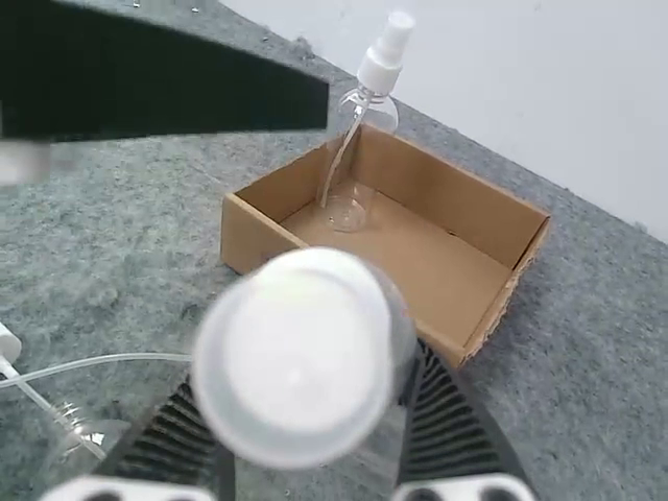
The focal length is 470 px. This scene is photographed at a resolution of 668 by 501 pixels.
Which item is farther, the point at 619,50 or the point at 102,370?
the point at 619,50

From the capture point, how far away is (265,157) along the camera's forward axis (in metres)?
0.38

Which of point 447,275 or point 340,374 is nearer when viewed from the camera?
point 340,374

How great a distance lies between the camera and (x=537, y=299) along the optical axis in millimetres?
335

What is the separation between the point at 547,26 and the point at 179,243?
0.35 metres

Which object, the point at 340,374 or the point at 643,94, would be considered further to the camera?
the point at 643,94

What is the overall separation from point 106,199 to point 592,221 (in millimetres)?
394

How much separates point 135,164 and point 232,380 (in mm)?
306

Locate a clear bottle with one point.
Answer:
[313, 416]

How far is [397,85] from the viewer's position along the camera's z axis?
0.51 m

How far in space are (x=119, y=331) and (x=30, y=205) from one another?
116 millimetres

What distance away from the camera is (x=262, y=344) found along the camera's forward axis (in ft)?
0.26

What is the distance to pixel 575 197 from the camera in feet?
1.46

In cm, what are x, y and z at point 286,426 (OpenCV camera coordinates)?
(-0.9, 2.8, 7.6)

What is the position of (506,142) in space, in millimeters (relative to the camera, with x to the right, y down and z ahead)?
(162, -109, 469)

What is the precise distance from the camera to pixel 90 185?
1.043 ft

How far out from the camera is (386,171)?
0.38m

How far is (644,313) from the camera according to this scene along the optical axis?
0.35 meters
